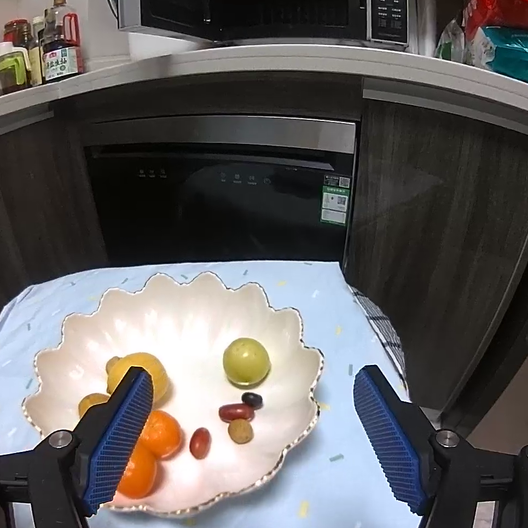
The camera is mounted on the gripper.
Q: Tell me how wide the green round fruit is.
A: approximately 48 mm
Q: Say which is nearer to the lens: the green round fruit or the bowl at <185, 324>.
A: the green round fruit
